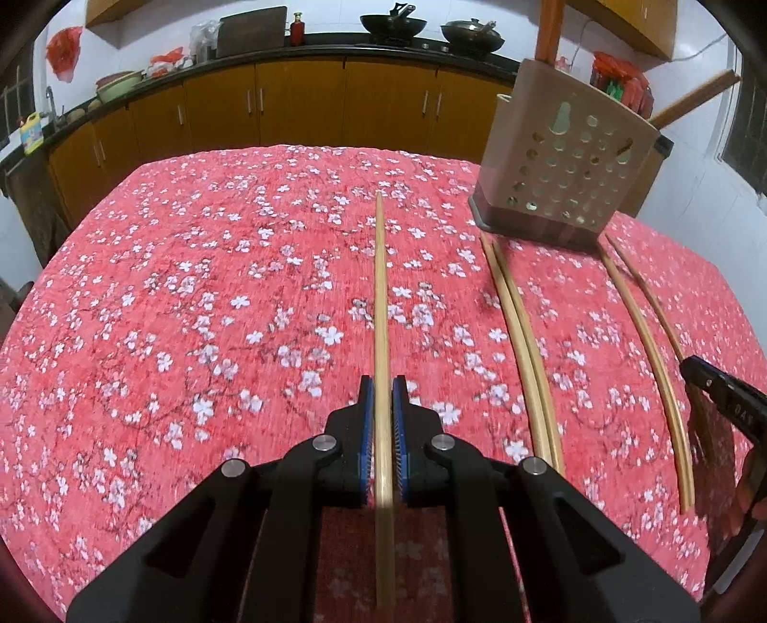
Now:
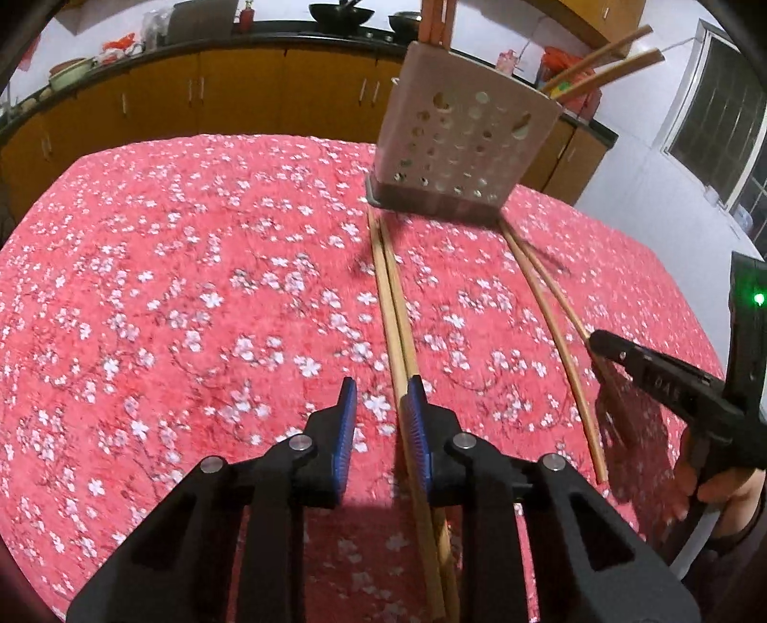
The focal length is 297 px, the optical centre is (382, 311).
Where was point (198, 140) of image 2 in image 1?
[277, 151]
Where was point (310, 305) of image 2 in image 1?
[443, 343]
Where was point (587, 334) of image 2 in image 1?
[678, 365]
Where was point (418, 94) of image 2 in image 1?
[534, 114]
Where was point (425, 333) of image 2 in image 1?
[554, 372]
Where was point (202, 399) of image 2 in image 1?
hidden
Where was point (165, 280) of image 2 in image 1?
[266, 307]
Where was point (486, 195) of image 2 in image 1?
[589, 220]
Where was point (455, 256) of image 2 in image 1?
[567, 287]
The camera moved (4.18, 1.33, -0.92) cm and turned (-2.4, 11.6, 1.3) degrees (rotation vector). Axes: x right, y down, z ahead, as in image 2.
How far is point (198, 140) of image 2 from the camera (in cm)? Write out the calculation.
In image 1: (277, 151)
Lens distortion: too large to triangulate
Depth: about 26.5 cm
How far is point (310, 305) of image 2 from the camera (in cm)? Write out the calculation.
In image 1: (443, 343)
Lens distortion: small
Without the rotation = (443, 343) rotated by (2.4, -11.6, -1.3) degrees = (382, 329)
Shift in x = 382 - 310 = 72 px
Pixels from centre = 382 - 382 = 0 px
Depth = (focal length * move right - pixels from centre * move ahead) / shift = (297 * 4.18 - 0 * (-0.92)) / 72 = (1241.46 - 0) / 72 = 1241.46 / 72 = 17.2 cm
